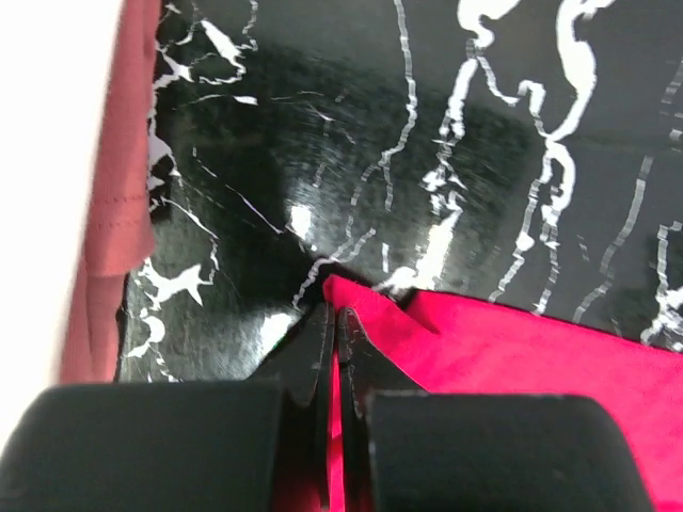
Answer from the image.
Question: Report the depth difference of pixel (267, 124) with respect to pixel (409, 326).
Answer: Approximately -40 mm.

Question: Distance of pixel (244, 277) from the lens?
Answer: Approximately 146 mm.

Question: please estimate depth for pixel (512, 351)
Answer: Approximately 192 mm.

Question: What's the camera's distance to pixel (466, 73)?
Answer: Approximately 143 mm.

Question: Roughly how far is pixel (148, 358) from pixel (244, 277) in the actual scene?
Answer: Approximately 45 mm.

